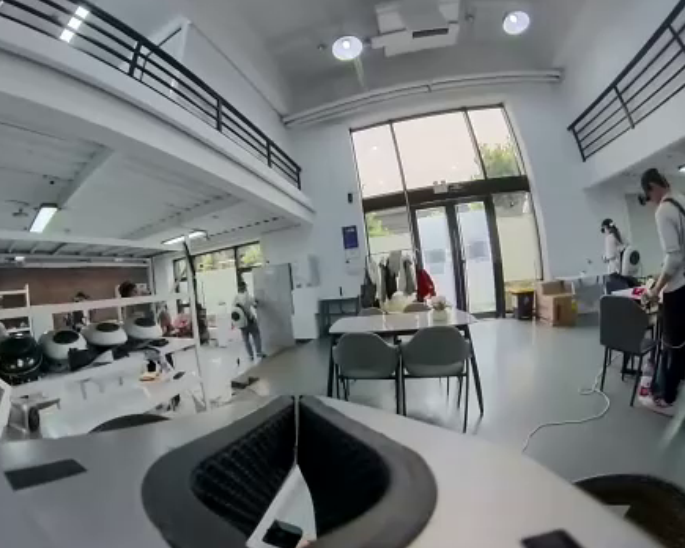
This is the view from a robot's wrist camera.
For this image, determine the depth of point (381, 99).
(A) 457 cm (B) 320 cm
A
depth from camera for point (249, 175)
(A) 284 cm (B) 160 cm
A
How much distance separates the camera from point (216, 120)?
(A) 251 cm (B) 113 cm (C) 76 cm (D) 169 cm
A
